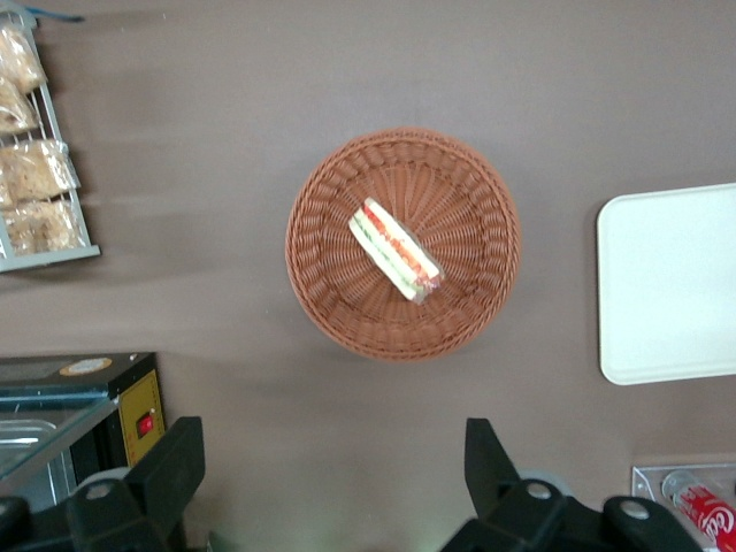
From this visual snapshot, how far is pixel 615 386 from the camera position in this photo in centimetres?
63.9

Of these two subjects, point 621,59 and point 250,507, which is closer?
point 621,59

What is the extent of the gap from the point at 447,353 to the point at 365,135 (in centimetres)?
29.2

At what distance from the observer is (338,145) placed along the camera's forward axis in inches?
23.17

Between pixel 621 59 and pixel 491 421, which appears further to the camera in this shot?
pixel 491 421

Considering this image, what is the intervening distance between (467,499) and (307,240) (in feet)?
1.50

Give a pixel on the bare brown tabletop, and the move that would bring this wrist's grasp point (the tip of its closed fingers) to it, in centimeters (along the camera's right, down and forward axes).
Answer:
(345, 69), offset (-2.1, -32.6, 40.8)

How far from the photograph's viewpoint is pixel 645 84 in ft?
1.86

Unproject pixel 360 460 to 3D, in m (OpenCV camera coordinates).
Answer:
(-0.016, 0.268, 0.669)

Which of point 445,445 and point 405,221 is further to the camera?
point 445,445

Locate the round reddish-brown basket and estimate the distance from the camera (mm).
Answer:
(460,174), 559 mm

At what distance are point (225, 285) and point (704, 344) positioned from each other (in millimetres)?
678

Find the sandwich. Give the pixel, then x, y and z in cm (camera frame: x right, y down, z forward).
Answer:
(395, 248), at (2.8, -3.8, 51.7)

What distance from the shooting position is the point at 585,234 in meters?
0.60

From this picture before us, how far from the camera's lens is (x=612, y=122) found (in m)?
0.57

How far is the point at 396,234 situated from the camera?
523mm

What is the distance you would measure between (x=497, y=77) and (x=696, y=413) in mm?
554

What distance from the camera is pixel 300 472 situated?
675mm

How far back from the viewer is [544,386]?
0.64 meters

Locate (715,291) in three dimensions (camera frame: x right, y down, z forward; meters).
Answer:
(0.474, 0.013, 0.610)
